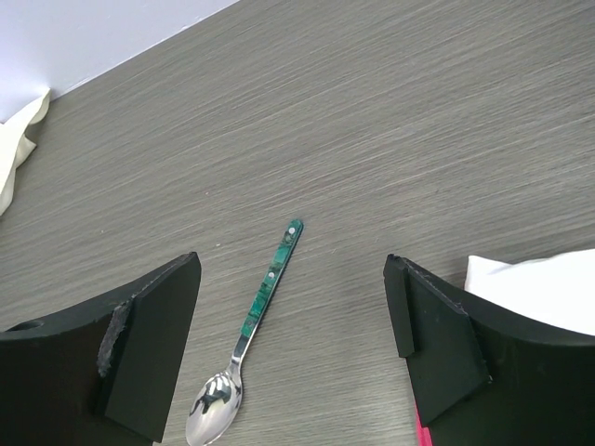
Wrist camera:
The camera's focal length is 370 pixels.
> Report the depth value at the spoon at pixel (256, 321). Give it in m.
around 0.324 m
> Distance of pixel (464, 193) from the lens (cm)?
around 30.2 cm
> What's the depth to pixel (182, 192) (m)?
around 0.416 m
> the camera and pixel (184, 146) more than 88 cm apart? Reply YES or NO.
NO
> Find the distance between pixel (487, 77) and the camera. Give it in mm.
around 324 mm
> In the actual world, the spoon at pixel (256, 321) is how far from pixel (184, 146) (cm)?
around 23.4 cm
